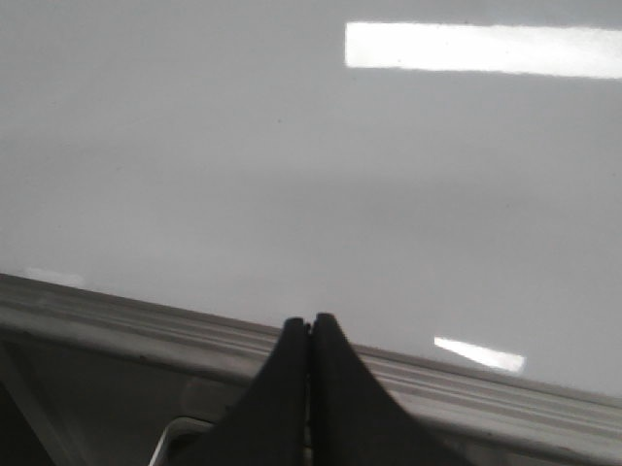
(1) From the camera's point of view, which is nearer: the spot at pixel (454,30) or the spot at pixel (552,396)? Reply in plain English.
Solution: The spot at pixel (552,396) is in front.
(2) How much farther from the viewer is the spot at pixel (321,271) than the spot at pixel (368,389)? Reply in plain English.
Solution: About 93 mm.
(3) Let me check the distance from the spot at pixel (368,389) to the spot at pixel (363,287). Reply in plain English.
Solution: Looks like 90 mm.
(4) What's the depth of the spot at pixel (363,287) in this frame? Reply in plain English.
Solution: The camera is 170 mm from the spot at pixel (363,287).
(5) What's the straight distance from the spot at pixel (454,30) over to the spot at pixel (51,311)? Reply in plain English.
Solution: Roughly 184 mm in a straight line.
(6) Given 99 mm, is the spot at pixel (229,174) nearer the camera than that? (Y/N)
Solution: N
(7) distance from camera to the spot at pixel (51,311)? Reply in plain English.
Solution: Approximately 183 mm.
